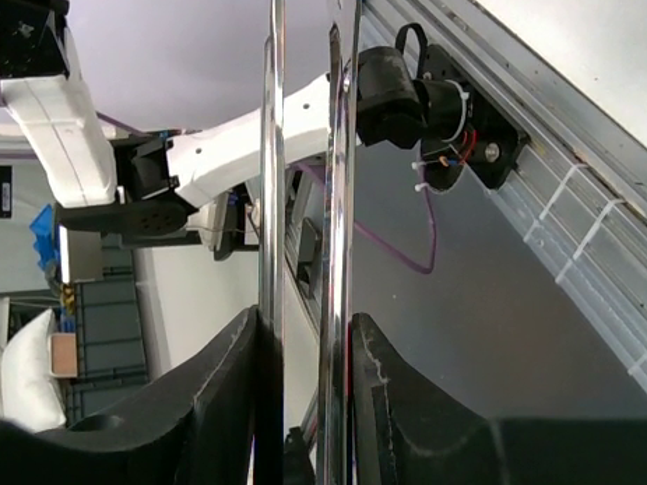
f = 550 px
> Which one is more in the foreground, the surface at (253, 27) or the surface at (309, 203)?
A) the surface at (253, 27) B) the surface at (309, 203)
A
> What's the camera depth reading for the surface at (18, 266)?
A) 3121 mm B) 678 mm C) 1455 mm D) 316 mm
A
> Find the distance between the surface at (305, 224) and the camera.
A) 1527 mm B) 1047 mm C) 718 mm D) 2227 mm
B
> How far into the scene is the surface at (551, 397), counting from the camera?
A) 509 mm B) 1044 mm C) 121 mm D) 248 mm
A
> Along the viewing direction, how far away is the surface at (178, 433)?
A) 135 mm B) 94 mm C) 65 mm
C
> The surface at (516, 207) is how far from the camera?
A) 261 mm B) 1119 mm C) 540 mm
C
> distance from the surface at (253, 27) to the surface at (178, 433)?
A) 3043 mm B) 1552 mm C) 791 mm
C
